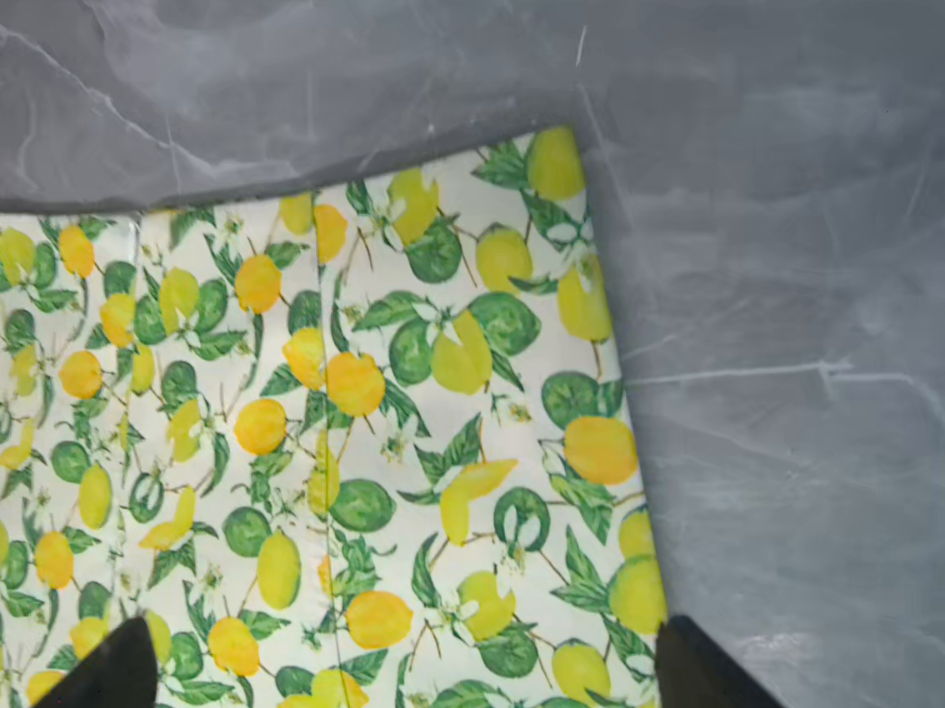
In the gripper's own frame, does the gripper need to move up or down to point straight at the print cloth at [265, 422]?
Down
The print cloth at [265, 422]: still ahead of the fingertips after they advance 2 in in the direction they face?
Yes
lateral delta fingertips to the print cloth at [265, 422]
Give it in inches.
2.1 in to the left
